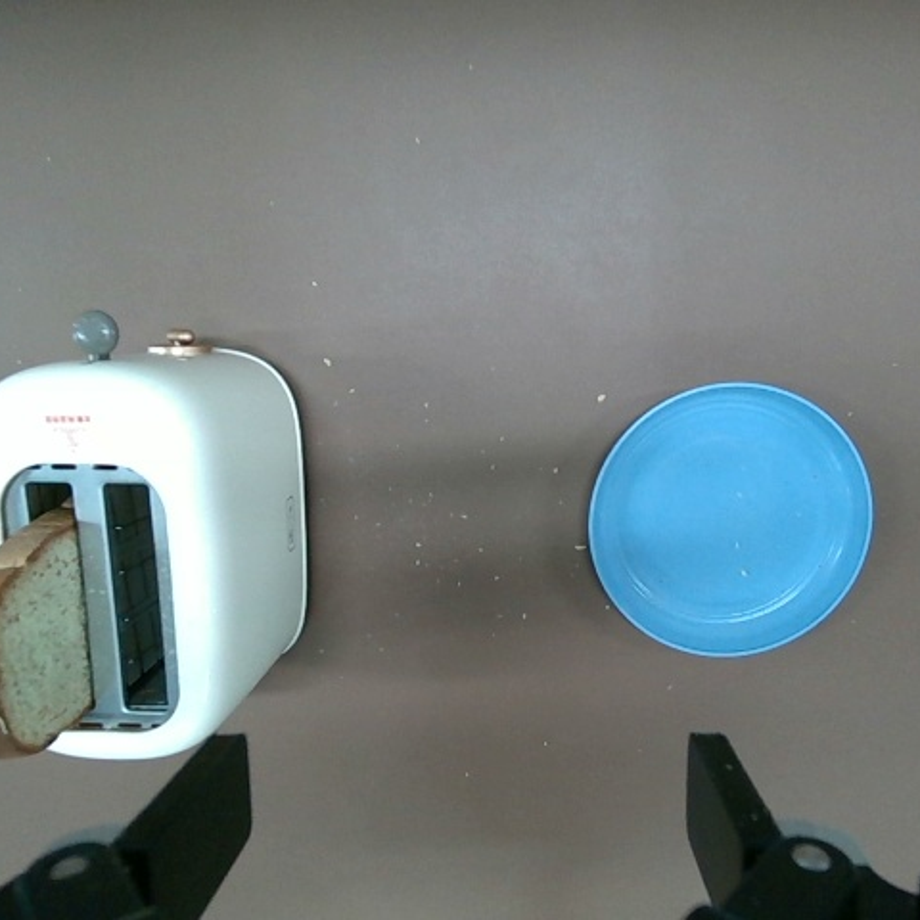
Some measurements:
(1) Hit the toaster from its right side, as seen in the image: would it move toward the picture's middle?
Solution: no
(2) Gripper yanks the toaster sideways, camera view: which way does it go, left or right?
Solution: right
